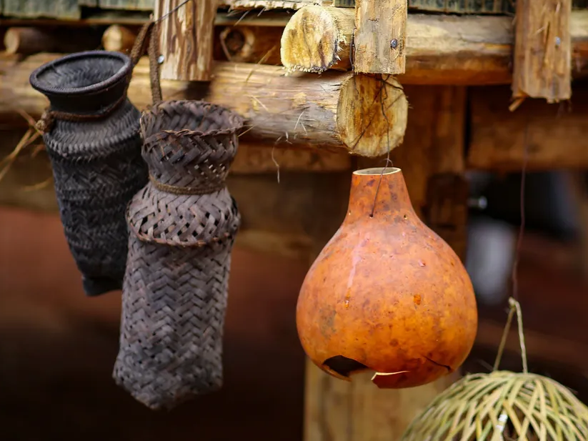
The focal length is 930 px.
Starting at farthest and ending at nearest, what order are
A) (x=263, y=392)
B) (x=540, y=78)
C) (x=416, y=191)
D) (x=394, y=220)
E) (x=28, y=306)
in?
(x=28, y=306)
(x=263, y=392)
(x=416, y=191)
(x=540, y=78)
(x=394, y=220)

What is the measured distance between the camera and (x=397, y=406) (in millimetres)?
3257

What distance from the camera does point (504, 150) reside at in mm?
3391

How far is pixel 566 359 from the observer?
20.1 feet

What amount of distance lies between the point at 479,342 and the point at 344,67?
13.3 feet

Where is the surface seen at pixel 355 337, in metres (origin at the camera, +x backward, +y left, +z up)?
(-2.18, -0.14, -0.27)

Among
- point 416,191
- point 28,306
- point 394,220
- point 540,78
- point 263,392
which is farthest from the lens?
point 28,306

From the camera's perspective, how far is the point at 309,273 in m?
2.40

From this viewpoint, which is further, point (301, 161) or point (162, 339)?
point (301, 161)

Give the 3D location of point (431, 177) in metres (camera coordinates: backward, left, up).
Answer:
(-3.21, -0.48, 0.15)

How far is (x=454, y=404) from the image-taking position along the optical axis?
8.50 feet

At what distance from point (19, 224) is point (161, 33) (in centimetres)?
950

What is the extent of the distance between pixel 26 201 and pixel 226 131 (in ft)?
6.74

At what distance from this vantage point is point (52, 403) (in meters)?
6.05

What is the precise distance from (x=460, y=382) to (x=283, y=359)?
431 cm

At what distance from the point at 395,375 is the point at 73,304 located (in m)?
6.79

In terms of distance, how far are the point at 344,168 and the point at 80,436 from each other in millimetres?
3100

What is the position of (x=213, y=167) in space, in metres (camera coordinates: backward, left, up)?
(-2.45, 0.21, 0.14)

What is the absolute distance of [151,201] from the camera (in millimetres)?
2481

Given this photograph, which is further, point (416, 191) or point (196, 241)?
point (416, 191)

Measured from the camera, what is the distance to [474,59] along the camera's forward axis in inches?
107

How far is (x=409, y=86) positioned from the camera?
3183 mm

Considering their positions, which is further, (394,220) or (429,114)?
(429,114)
